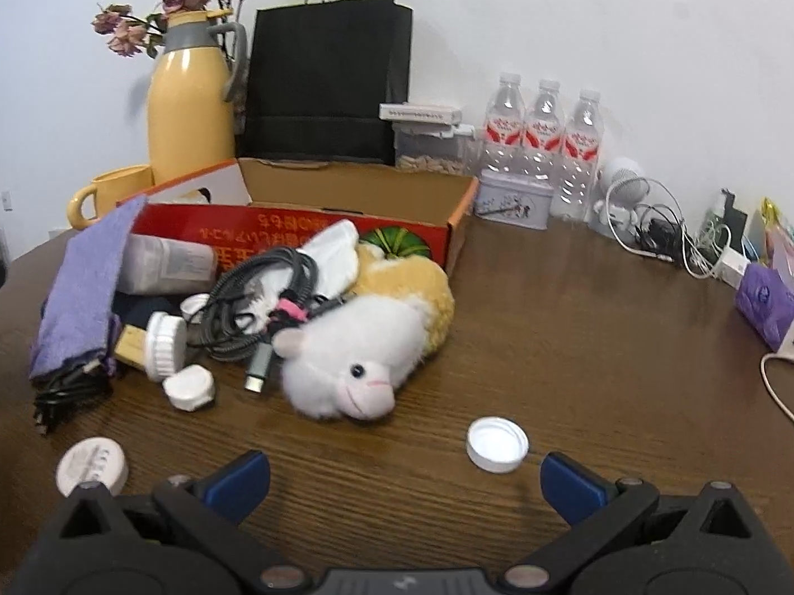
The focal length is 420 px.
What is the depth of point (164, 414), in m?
0.202
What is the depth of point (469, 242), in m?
0.462
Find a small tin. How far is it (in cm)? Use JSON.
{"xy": [512, 205], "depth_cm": 53.9}
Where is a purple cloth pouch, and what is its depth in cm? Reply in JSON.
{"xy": [84, 289], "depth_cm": 22.2}
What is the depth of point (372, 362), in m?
0.199
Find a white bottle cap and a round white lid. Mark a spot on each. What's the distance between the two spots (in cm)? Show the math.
White bottle cap: at (498, 445), depth ≈ 19.6 cm
Round white lid: at (92, 465), depth ≈ 15.4 cm
Gap in the image plane ≈ 19.8 cm
Depth gap = 19.6 − 15.4 = 4.2 cm
Straight-line distance = √(gap in the image plane² + depth gap²) = √(19.8² + 4.2²) = 20.2 cm
